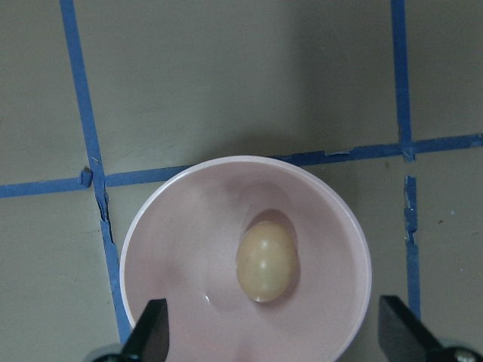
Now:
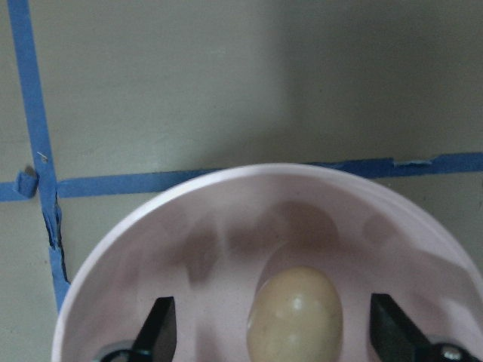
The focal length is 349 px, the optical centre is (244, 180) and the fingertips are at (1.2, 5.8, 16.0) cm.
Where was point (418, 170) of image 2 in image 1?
[341, 158]
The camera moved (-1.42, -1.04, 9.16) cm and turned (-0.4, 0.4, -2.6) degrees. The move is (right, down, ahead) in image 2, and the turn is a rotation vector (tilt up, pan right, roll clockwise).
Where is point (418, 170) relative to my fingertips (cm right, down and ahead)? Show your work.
Same point in image 1: (341, 158)
Lens distortion: small
Without the rotation = (341, 158) rotated by (0.4, -0.4, 2.6) degrees = (339, 160)
Shift in x = 339 - 418 = -79 px
Pixels from centre = 339 - 244 = 95 px
Depth = (focal length × move right - pixels from centre × move ahead) / shift = (349 × (-1.42) - 95 × 9.16) / (-79) = (-495.58 - 870.2) / (-79) = -1365.78 / (-79) = 17.3 cm
Right of the camera = (x - centre x) × depth / focal length = (418 - 244) × 17.3 / 349 = 8.6 cm
Down from the camera = (y - centre y) × depth / focal length = (170 - 180) × 17.3 / 349 = -0.5 cm
Offset = (right, down, depth) - fingertips = (8.6, -0.5, 17.3) - (1.2, 5.8, 16.0) = (7.4, -6.3, 1.3) cm
Between the fingers? no
